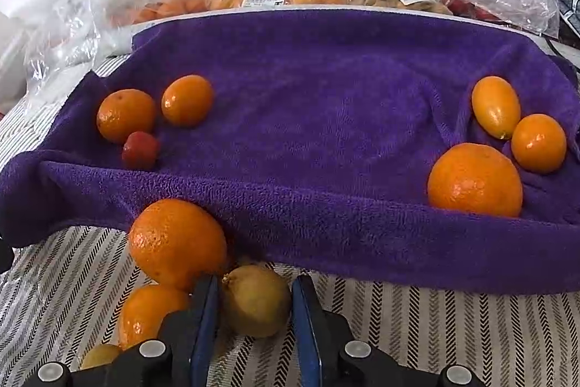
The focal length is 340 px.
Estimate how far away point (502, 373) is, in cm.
9.0
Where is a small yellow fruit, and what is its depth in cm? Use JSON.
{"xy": [255, 307], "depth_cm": 11.1}
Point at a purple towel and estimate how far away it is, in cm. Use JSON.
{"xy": [331, 118], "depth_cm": 19.5}
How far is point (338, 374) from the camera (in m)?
0.072
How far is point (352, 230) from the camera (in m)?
0.114
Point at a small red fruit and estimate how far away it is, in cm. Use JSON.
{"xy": [140, 153], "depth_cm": 18.3}
